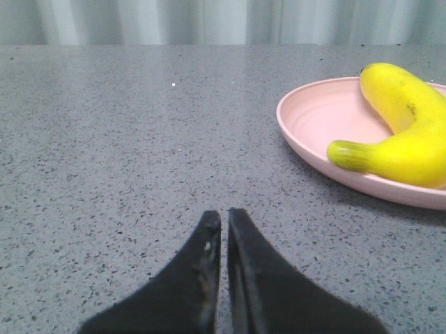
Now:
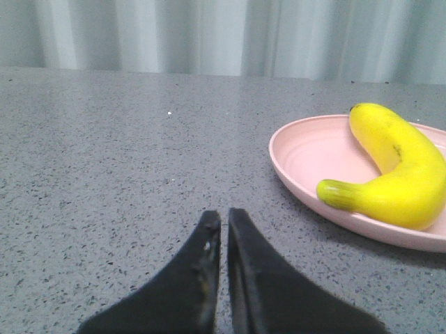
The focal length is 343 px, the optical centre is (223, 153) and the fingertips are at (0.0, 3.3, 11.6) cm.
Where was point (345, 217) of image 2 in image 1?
[357, 179]
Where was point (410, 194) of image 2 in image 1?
[426, 151]
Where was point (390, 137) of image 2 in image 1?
[403, 96]
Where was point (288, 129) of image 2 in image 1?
[297, 94]
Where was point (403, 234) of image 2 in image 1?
[419, 194]
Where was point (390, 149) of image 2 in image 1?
[404, 109]
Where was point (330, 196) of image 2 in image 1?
[341, 157]
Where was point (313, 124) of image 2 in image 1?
[322, 88]
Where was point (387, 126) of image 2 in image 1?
[399, 85]
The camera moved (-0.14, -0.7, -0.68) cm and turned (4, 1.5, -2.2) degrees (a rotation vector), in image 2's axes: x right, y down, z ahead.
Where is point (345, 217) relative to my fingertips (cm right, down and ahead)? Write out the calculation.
In image 1: (357, 179)
Lens distortion: small
Without the rotation = (357, 179) rotated by (-4, -1.5, 2.2) degrees = (346, 208)
Disparity in y = 208 - 217 = -9 px, too small to triangulate
Depth ≈ 21.6 cm
Right of the camera = (x - centre x) × depth / focal length = (345 - 223) × 21.6 / 343 = 7.7 cm
Down from the camera = (y - centre y) × depth / focal length = (217 - 153) × 21.6 / 343 = 4.0 cm
From the fingertips = (right, down, depth) - fingertips = (7.7, 4.0, 21.6) - (0.0, 3.3, 11.6) = (7.7, 0.7, 10.0) cm
If I closed now, would that point be between the fingertips? no
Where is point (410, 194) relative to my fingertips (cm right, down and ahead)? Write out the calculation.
In image 1: (426, 151)
Lens distortion: small, but the point shifts too little to triangulate reliably
Depth ≈ 21.0 cm
Right of the camera = (x - centre x) × depth / focal length = (410 - 223) × 21.0 / 343 = 11.4 cm
Down from the camera = (y - centre y) × depth / focal length = (194 - 153) × 21.0 / 343 = 2.5 cm
From the fingertips = (right, down, depth) - fingertips = (11.4, 2.5, 21.0) - (0.0, 3.3, 11.6) = (11.4, -0.8, 9.4) cm
If I closed now, would that point be between the fingertips? no
